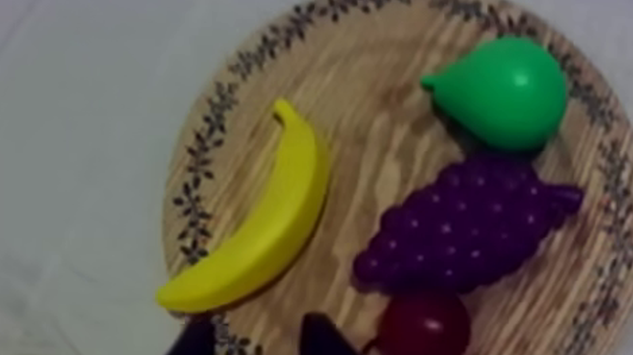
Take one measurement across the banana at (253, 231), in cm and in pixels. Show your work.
Physical span ≈ 13.4 cm
Endpoints: (204, 312), (315, 133)
Apparent span = √((315 − 204)² + (312 − 133)²) = 211 px
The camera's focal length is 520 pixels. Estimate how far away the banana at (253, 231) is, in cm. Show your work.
Distance from the camera = focal length × physical span ÷ apparent span = 520 × 13.4 ÷ 211 = 33.0 cm
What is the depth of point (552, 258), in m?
0.283
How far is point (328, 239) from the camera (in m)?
0.341
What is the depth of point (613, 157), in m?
0.274
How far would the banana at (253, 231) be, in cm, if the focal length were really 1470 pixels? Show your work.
Distance from the camera = focal length × physical span ÷ apparent span = 1470 × 13.4 ÷ 211 = 93.4 cm
